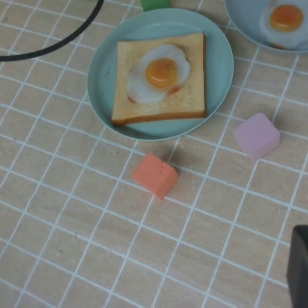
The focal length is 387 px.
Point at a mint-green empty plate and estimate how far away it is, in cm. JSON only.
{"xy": [101, 80], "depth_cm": 52.1}
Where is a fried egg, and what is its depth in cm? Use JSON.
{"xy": [159, 72], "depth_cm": 46.8}
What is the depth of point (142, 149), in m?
0.488
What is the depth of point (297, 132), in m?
0.451
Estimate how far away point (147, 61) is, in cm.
48.4
